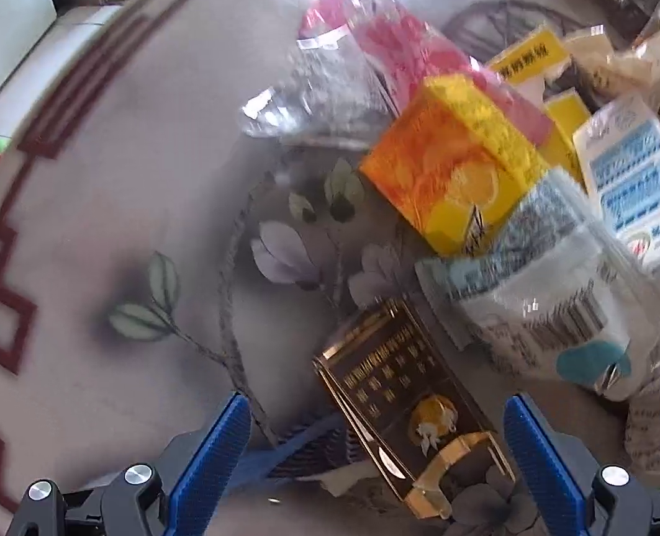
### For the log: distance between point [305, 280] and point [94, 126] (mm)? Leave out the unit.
150

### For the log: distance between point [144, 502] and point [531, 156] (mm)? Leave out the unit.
166

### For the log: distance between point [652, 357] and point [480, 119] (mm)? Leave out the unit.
160

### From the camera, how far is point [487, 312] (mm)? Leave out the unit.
129

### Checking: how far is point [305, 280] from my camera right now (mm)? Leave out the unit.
168

